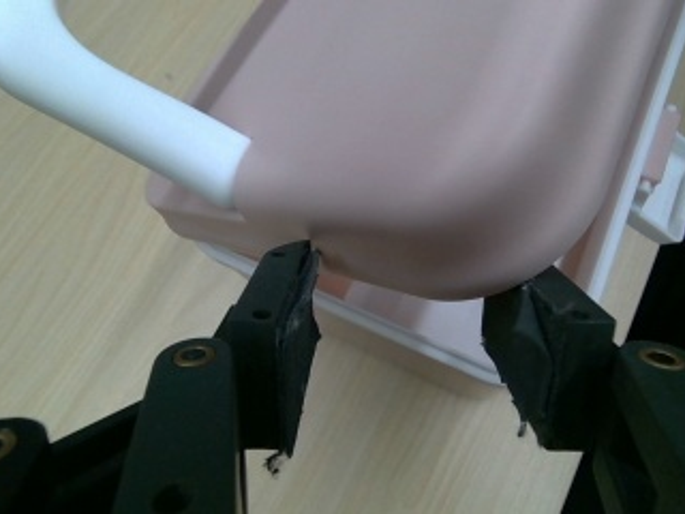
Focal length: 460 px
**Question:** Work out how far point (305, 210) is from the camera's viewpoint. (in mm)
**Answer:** 104 mm

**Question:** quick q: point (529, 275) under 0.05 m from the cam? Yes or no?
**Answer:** no

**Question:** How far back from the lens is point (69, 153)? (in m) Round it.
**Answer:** 0.38 m

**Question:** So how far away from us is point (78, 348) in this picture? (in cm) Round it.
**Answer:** 32 cm

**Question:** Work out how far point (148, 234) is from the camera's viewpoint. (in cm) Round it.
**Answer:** 34 cm

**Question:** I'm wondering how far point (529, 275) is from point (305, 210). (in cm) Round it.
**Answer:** 5 cm

